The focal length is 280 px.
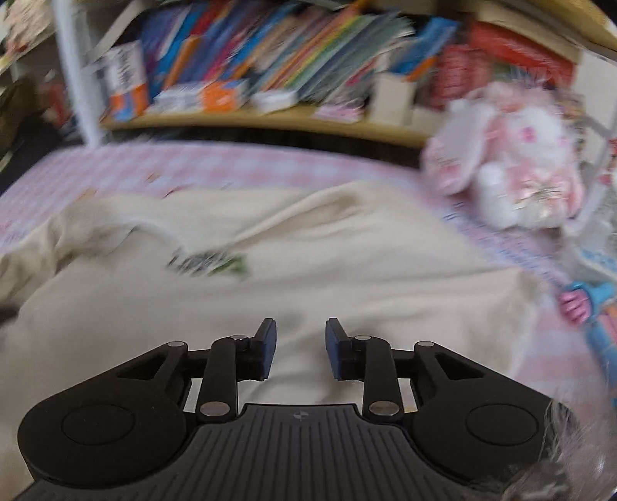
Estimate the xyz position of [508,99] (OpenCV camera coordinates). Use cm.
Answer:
(23.8, -17.7, 22.3)

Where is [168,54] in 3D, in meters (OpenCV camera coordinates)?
(-0.230, -0.358, 0.380)

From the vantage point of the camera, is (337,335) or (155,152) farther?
(155,152)

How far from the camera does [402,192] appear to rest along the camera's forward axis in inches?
12.55

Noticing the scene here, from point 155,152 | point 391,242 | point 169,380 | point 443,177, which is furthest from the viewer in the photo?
point 155,152

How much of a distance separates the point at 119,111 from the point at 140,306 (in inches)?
16.43

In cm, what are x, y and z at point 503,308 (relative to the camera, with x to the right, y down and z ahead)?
(18.5, 4.8, 20.8)

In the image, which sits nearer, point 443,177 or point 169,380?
point 169,380

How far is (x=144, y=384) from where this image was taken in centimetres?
6.1

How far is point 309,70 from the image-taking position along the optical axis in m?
0.376

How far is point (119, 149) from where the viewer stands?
0.410 meters

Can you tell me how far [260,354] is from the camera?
9.2cm

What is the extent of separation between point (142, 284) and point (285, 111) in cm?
32.1

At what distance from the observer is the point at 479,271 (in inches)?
9.38

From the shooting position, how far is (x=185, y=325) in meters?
0.196

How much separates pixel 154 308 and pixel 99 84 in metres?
0.532

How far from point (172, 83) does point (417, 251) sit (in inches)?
19.29

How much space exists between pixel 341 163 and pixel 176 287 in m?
0.254

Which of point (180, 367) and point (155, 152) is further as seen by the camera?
point (155, 152)

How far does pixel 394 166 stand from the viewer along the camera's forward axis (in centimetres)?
35.9

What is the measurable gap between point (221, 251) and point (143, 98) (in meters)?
0.399

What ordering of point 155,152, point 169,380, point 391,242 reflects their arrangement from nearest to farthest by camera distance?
point 169,380, point 391,242, point 155,152

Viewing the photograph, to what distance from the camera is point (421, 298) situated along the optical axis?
22.0 cm
